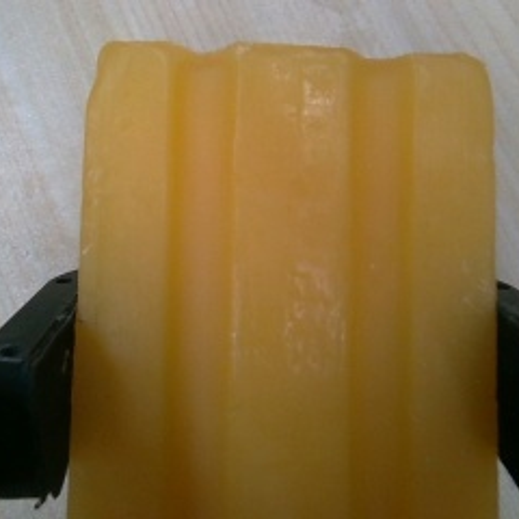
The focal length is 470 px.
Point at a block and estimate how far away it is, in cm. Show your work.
Location: (286, 217)
Edges: (78, 281), (494, 281)
Apparent span = 494 - 78 = 416 px
Real span ~ 6.9 cm
Distance = focal length * real span / apparent span = 470 * 6.9 / 416 = 7.8 cm
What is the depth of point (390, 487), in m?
0.074
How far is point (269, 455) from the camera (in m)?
0.072
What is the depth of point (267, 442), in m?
0.073
